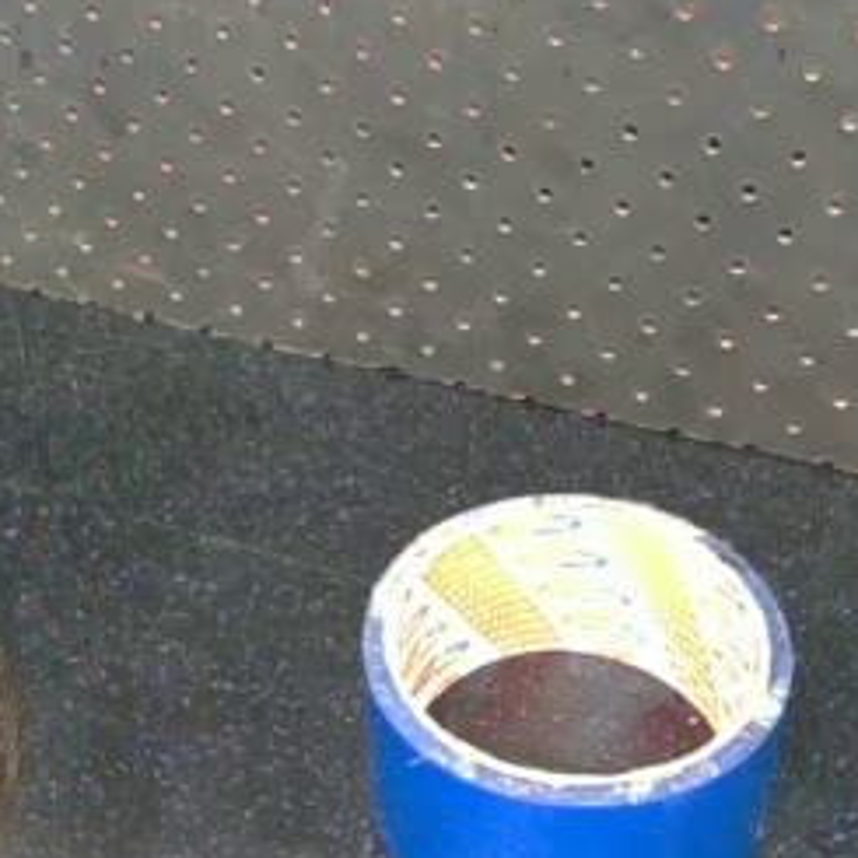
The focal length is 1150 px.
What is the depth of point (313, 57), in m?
0.379
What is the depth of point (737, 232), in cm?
35.9
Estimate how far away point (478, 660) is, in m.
0.298
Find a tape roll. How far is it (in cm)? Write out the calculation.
Position in the image: (548, 817)
Opposite edges: (369, 705), (786, 705)
Apparent span = 786 - 369 = 417 px
Real span ≈ 8.3 cm
Depth = focal length * real span / apparent span = 1150 * 8.3 / 417 = 22.9 cm
